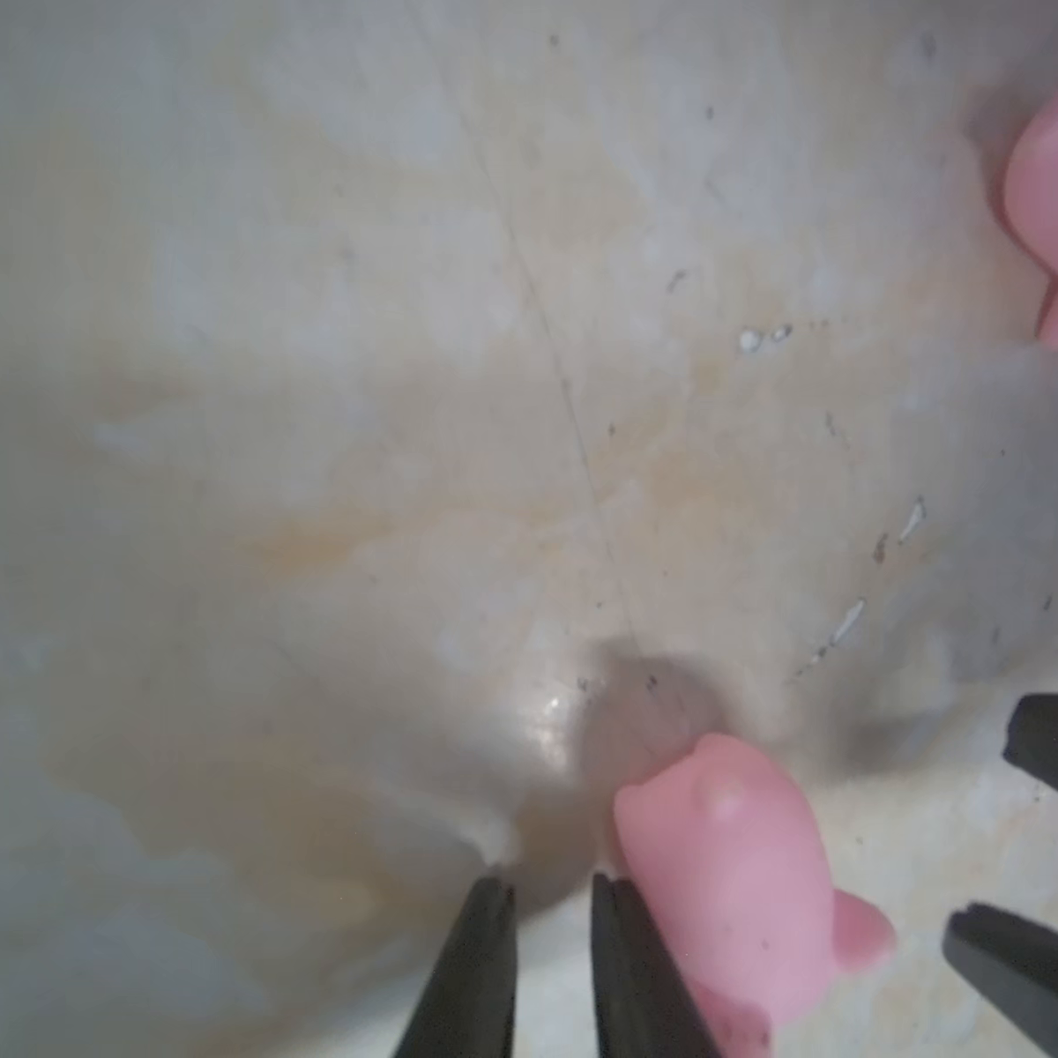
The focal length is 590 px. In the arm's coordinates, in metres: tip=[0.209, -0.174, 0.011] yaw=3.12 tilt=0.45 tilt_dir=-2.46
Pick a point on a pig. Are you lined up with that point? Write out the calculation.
Pig: pixel (725, 871)
Where the gripper would land: (531, 885)
Error right in the picture ≈ 0.020 m
Error up in the picture ≈ 0.012 m
Picture right, in the arm's axes = (cos(yaw), sin(yaw)) = (cos(3.12), sin(3.12)) = (-1.000, 0.022)
Picture up, in the arm's axes = (-sin(yaw), cos(yaw)) = (-0.022, -1.000)
Move = error right × picture right + error up × picture up = 0.020 × (-1.000, 0.022) + 0.012 × (-0.022, -1.000) = (-0.020, -0.012) m
New position = tip + move = (0.209, -0.174) + (-0.020, -0.012) = (0.189, -0.186) m
Distance to move = √((-0.020)² + (-0.012)²) = 0.023 m
Lined up (within 0.02 m)? 0.023 ≥ 0.02, so no
